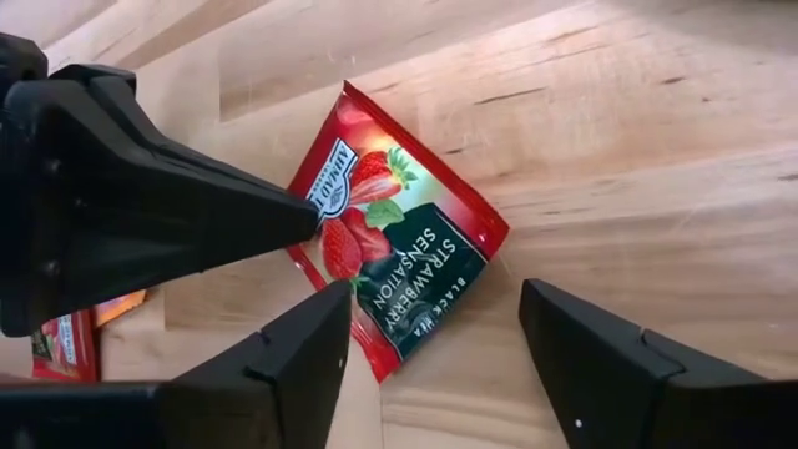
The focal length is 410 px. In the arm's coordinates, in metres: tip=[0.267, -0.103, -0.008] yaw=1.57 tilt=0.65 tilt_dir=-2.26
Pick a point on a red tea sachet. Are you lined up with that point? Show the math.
Red tea sachet: pixel (412, 236)
Spot straight below the gripper: (455, 291)
Gap right in the picture ≈ -0.014 m
Gap up in the picture ≈ 0.015 m
Picture right, in the arm's axes = (cos(yaw), sin(yaw)) = (cos(1.57), sin(1.57)) = (0.001, 1.000)
Picture up, in the arm's axes = (-sin(yaw), cos(yaw)) = (-1.000, 0.001)
Move = gap right × picture right + gap up × picture up = -0.014 × (0.001, 1.000) + 0.015 × (-1.000, 0.001) = (-0.015, -0.014) m
Goal = tip + move = (0.267, -0.103) + (-0.015, -0.014) = (0.252, -0.117) m
Length of the move = √((-0.015)² + (-0.014)²) = 0.021 m
Lined up (within 0.02 m)? 0.021 ≥ 0.02, so no
